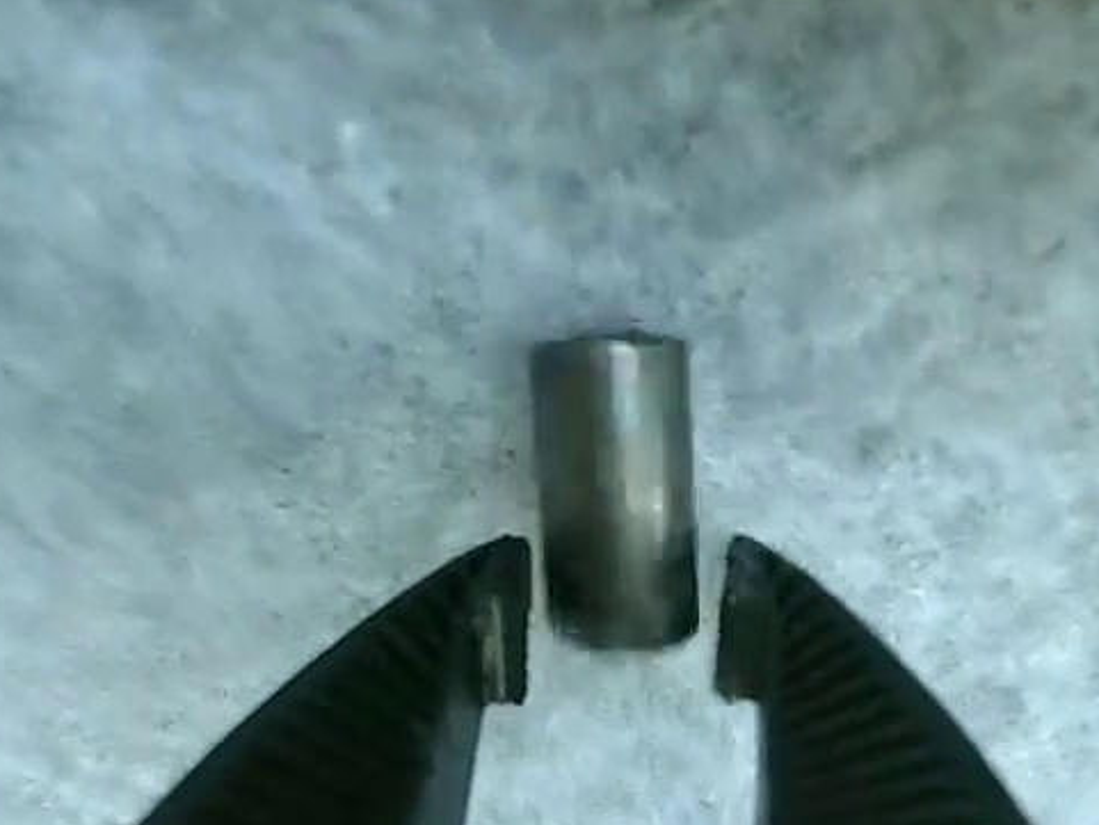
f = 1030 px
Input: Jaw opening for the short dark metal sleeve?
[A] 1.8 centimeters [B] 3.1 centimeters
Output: [A] 1.8 centimeters
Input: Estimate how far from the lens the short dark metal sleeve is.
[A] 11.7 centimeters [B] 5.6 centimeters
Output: [A] 11.7 centimeters
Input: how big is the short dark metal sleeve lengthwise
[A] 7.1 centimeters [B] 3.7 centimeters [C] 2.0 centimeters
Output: [B] 3.7 centimeters
